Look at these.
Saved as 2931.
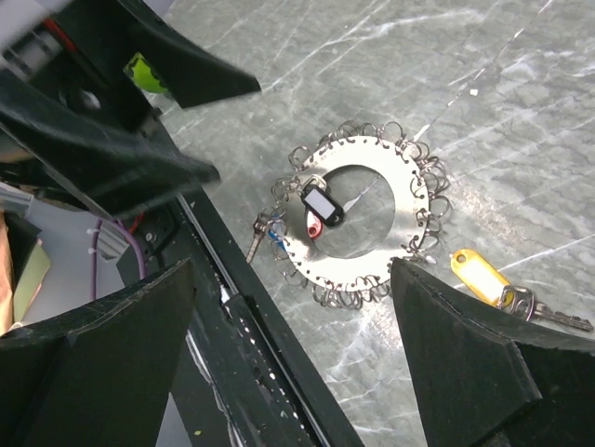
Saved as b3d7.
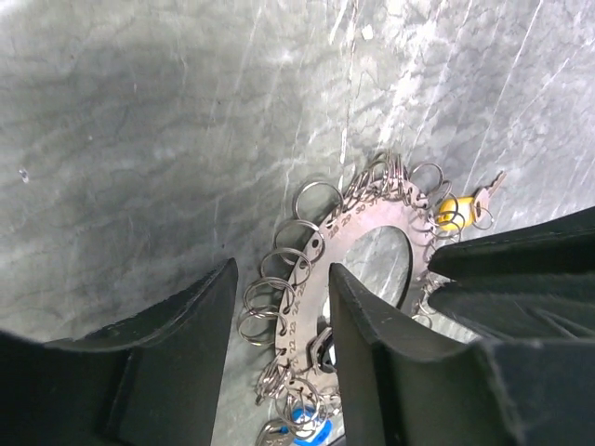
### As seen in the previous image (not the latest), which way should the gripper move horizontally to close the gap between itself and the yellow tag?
right

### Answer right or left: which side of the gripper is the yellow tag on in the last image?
right

